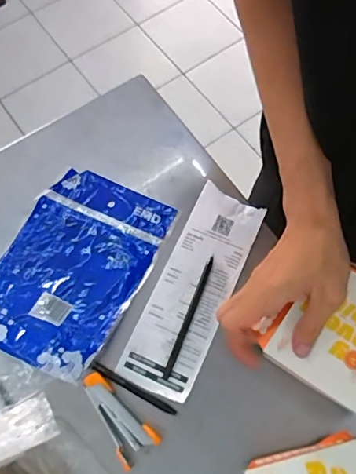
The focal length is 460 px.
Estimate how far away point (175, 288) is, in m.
0.49
